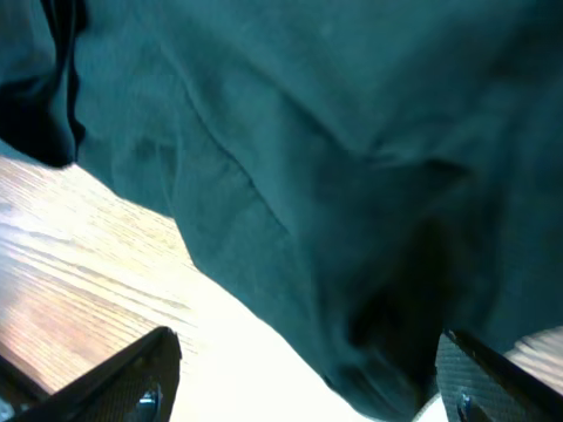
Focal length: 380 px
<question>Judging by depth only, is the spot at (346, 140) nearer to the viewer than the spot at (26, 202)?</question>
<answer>Yep.</answer>
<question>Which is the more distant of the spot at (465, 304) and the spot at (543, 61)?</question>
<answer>spot at (465, 304)</answer>
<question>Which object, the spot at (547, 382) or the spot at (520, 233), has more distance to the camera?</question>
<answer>spot at (547, 382)</answer>
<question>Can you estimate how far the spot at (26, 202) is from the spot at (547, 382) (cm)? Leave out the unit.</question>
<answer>35</answer>
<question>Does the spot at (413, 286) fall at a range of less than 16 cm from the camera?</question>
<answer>Yep.</answer>
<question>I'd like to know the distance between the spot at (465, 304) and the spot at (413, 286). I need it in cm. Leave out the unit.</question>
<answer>2</answer>
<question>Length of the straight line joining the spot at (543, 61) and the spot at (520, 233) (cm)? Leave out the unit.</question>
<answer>5</answer>
